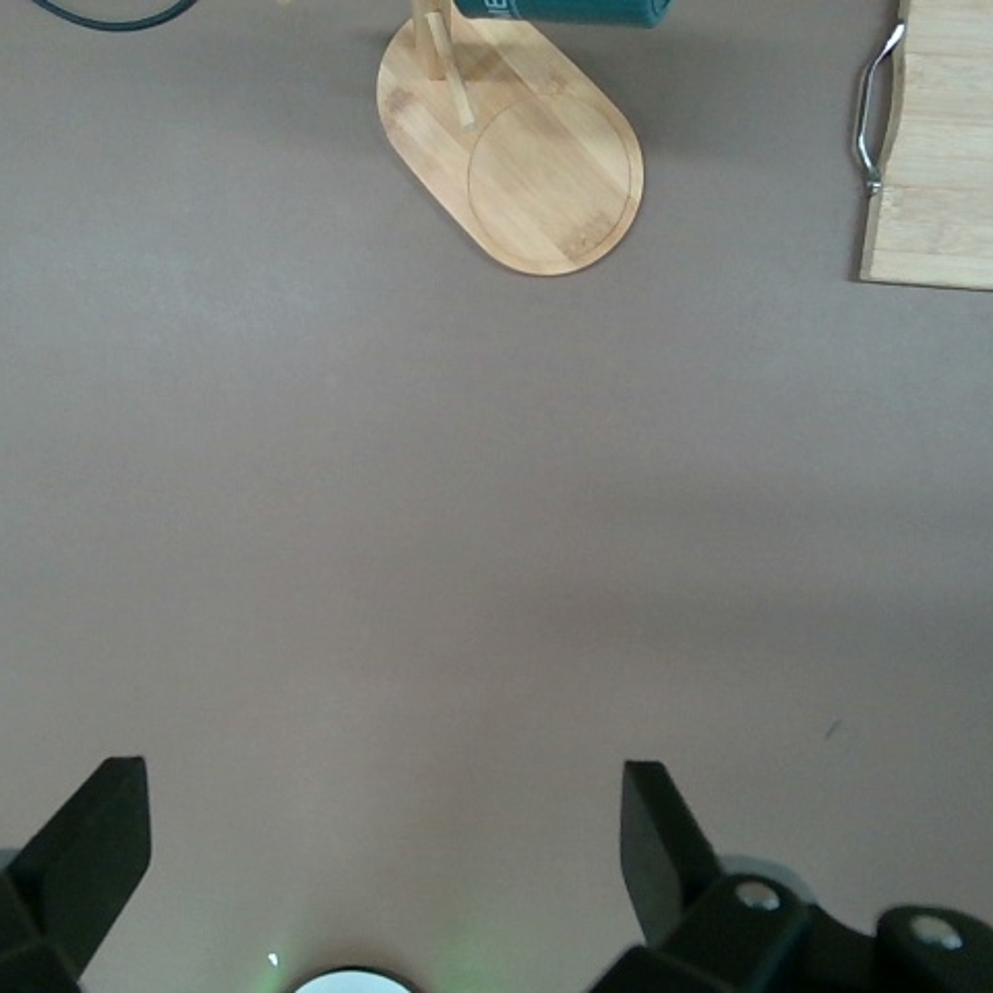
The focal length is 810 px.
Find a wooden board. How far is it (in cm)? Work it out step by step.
Pixel: (540, 185)
Opposite edges: (440, 204), (576, 68)
Span in the image = sqrt((576 - 440)**2 + (204 - 68)**2) = 192 px
Actual span ~ 13.6 cm
Depth = focal length * actual span / span in the image = 810 * 13.6 / 192 = 57.4 cm
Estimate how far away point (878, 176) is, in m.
0.578
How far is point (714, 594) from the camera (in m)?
0.640
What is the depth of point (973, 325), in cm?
60.3
